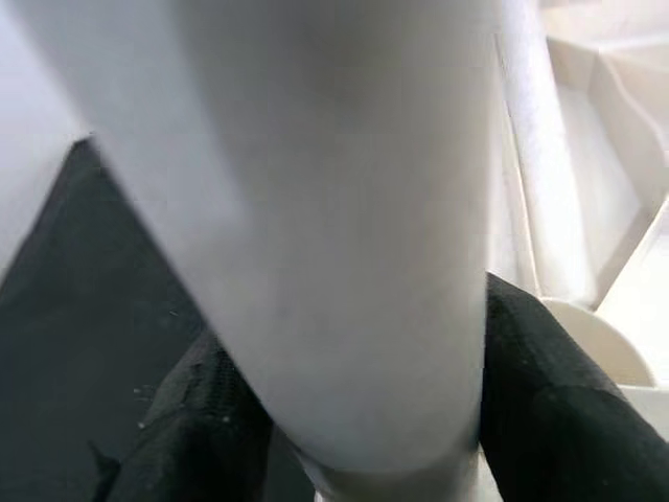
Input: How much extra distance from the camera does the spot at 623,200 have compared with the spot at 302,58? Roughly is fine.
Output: 26 cm
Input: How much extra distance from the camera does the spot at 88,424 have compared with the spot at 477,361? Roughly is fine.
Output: 22 cm
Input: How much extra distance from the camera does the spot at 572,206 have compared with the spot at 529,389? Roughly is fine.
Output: 24 cm
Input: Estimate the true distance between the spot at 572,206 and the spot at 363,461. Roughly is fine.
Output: 30 cm
